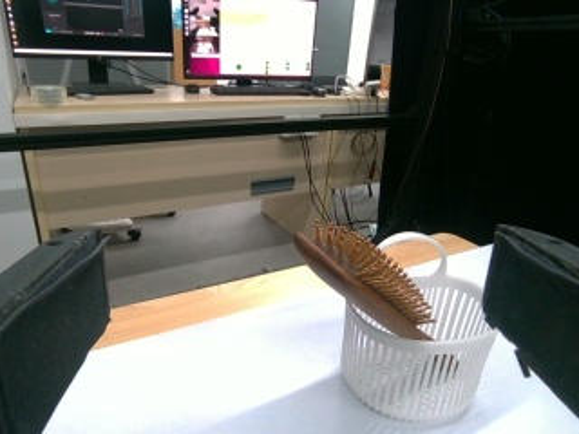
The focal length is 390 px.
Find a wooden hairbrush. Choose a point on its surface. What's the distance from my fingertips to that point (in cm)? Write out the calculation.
Where the fingertips would meet: at (287, 243), depth ≈ 11.4 cm
Wooden hairbrush: at (364, 275), depth ≈ 27.0 cm
Ahead = object depth - fingertip depth = 27.0 - 11.4 = 15.6 cm
Right of the fingertips ≈ 6.6 cm
Down from the fingertips ≈ 3.3 cm
Total distance = √(ahead² + right² + down²) = √(15.6² + 6.6² + 3.3²) = 17.3 cm
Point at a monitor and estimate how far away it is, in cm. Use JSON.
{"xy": [246, 37], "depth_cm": 170.7}
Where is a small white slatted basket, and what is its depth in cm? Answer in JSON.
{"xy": [411, 377], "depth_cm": 31.9}
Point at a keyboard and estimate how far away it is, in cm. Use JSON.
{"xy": [78, 87], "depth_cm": 148.6}
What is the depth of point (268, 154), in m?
1.61
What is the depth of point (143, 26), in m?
1.58
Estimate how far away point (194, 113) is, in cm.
138.8
